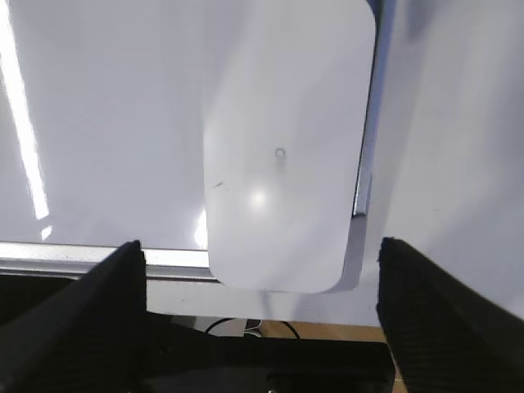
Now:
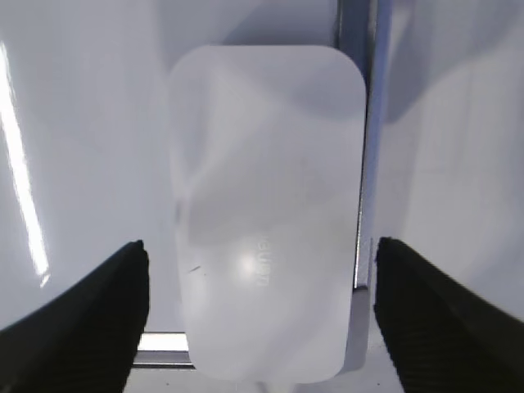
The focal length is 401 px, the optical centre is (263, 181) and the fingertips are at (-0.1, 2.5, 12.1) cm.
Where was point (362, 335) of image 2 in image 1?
[357, 257]
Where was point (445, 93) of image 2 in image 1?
[446, 38]
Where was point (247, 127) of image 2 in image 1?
[269, 57]
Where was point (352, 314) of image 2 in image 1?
[350, 237]
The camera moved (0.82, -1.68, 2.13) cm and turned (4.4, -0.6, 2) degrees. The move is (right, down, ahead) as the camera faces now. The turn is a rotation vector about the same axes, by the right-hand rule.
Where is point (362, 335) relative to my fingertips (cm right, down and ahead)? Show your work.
Match in image 1: (357, 257)
Lens distortion: small
With the camera's turn undone = (357, 257) rotated by (-4.4, 0.6, -2) degrees = (366, 286)
Disparity in y = 286 - 335 = -49 px
Pixels from centre = 286 - 181 = 105 px
Depth = (focal length * move down - pixels from centre * move ahead) / disparity = (401 * (-1.68) - 105 * 2.13) / (-49) = (-673.68 - 223.65) / (-49) = -897.33 / (-49) = 18.3 cm
Right of the camera = (x - centre x) * depth / focal length = (362 - 263) * 18.3 / 401 = 4.5 cm
Down from the camera = (y - centre y) * depth / focal length = (335 - 181) * 18.3 / 401 = 7.0 cm
Offset = (right, down, depth) - fingertips = (4.5, 7.0, 18.3) - (-0.1, 2.5, 12.1) = (4.6, 4.5, 6.2) cm
Between the fingers? no
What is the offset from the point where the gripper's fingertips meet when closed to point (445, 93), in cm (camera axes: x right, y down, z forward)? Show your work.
Match in image 1: (446, 38)
Lens distortion: small
With the camera's turn undone = (446, 38) rotated by (-4.4, 0.6, -2) degrees = (442, 65)
Disparity in y = 65 - 93 = -28 px
Pixels from centre = 65 - 181 = -116 px
Depth = (focal length * move down - pixels from centre * move ahead) / disparity = (401 * (-1.68) - (-116) * 2.13) / (-28) = (-673.68 - (-247.08)) / (-28) = -426.6 / (-28) = 15.2 cm
Right of the camera = (x - centre x) * depth / focal length = (445 - 263) * 15.2 / 401 = 6.9 cm
Down from the camera = (y - centre y) * depth / focal length = (93 - 181) * 15.2 / 401 = -3.3 cm
Offset = (right, down, depth) - fingertips = (6.9, -3.3, 15.2) - (-0.1, 2.5, 12.1) = (7.0, -5.8, 3.1) cm
Between the fingers? no
